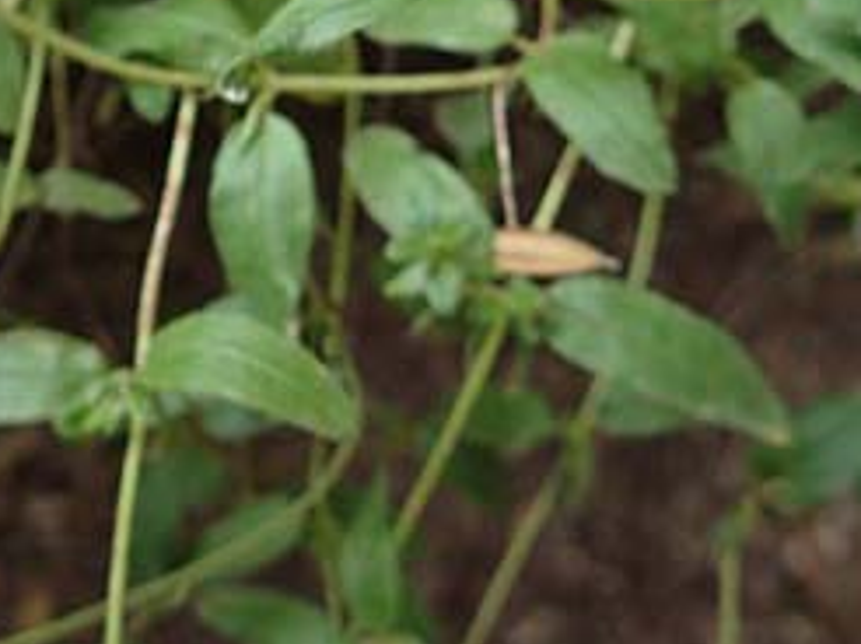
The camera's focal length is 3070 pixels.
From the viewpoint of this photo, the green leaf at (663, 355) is 192 mm away.
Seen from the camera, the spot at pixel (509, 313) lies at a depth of 193 mm.
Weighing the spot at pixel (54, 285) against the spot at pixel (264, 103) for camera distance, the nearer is the spot at pixel (264, 103).
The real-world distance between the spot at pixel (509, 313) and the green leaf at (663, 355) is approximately 10 mm.
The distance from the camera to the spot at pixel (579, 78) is 189 mm.
